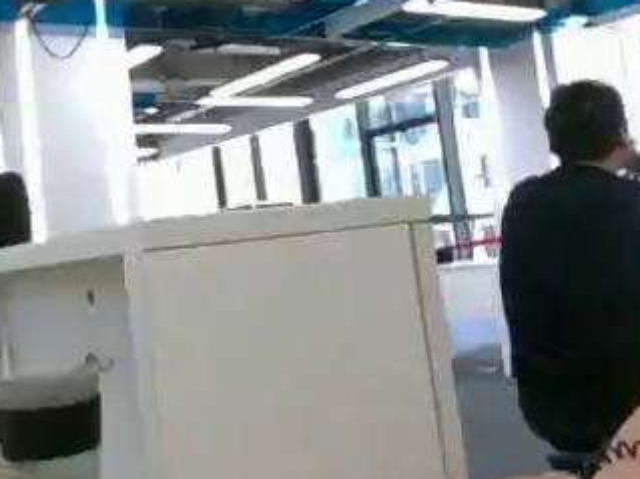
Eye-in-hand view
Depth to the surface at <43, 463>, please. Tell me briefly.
Close to 63.6 cm.
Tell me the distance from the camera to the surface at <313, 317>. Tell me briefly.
It's roughly 47.1 cm from the lens.
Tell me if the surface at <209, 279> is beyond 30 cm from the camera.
Yes.
